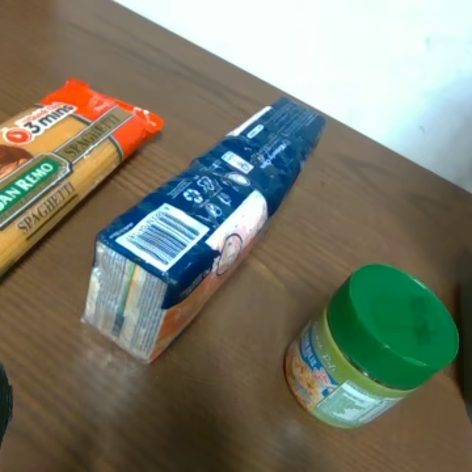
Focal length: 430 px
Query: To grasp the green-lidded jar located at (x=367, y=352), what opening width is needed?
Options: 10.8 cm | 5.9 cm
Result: 5.9 cm
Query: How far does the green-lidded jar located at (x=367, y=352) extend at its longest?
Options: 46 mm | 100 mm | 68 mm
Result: 100 mm
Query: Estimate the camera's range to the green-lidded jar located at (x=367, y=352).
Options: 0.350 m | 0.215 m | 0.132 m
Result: 0.215 m
